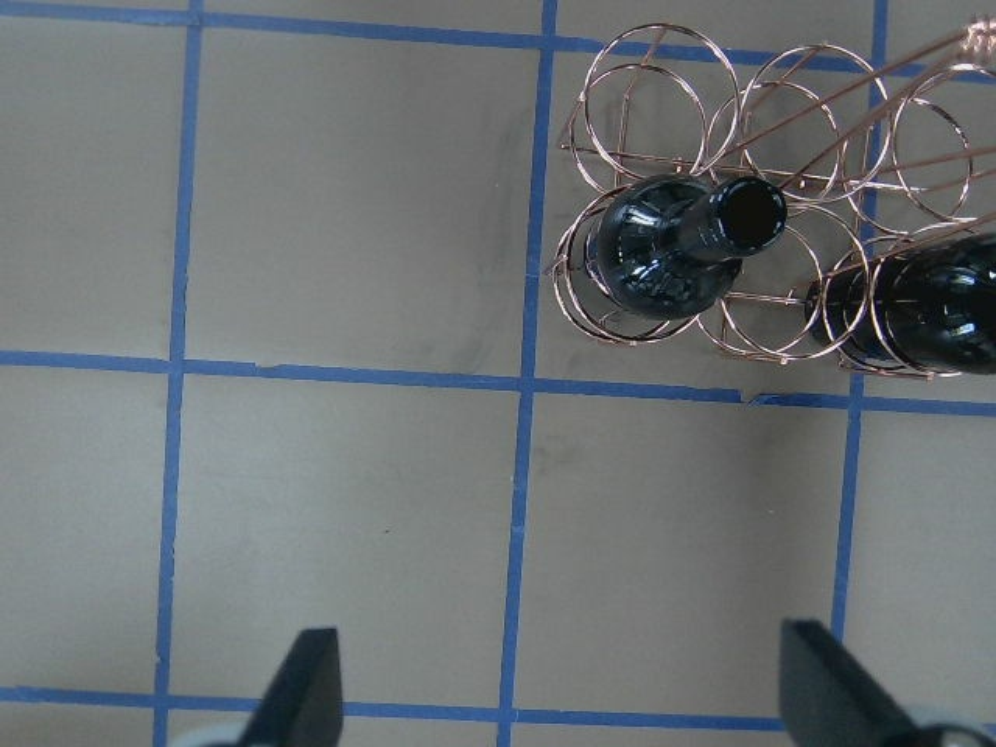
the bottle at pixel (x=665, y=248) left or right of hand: right
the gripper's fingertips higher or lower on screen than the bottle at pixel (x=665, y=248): lower
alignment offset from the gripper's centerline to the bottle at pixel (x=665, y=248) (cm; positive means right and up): 6.0, 9.5
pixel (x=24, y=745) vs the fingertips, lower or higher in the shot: lower
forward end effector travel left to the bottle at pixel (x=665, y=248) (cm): 17.3
